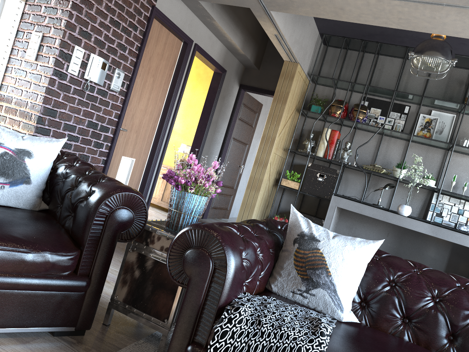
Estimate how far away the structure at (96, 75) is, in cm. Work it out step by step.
Edges: (97, 55), (87, 91)
True size ≈ 37.7 cm
Size in pixels = sqrt((97 - 87)^2 + (91 - 55)^2) = 37 px
Focal length ≈ 410 px
Depth = focal length * true size / size in pixels = 410 * 37.7 / 37 = 417.8 cm
